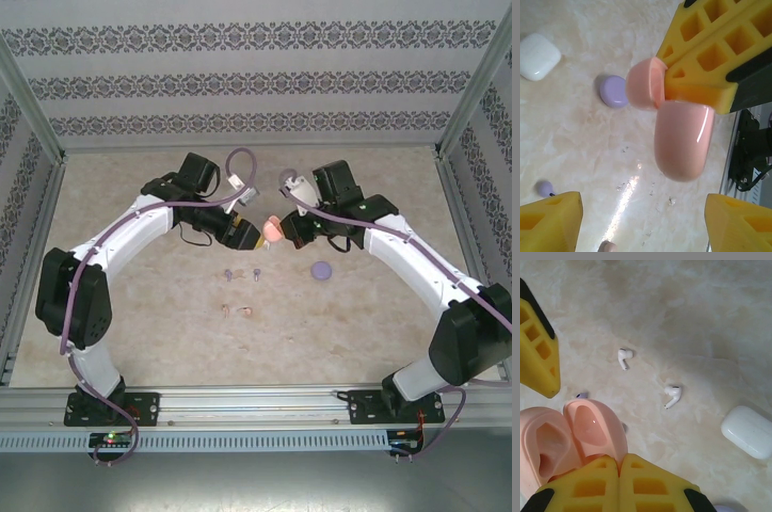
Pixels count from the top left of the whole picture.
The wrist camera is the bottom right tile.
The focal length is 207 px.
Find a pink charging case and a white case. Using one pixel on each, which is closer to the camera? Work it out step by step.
Pink charging case: at (551, 444), depth ≈ 8.1 cm
White case: at (752, 431), depth ≈ 22.9 cm
Comparison: 8.1 < 22.9
Closer: pink charging case
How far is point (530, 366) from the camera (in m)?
0.121
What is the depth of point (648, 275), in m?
0.341
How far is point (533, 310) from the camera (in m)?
0.123
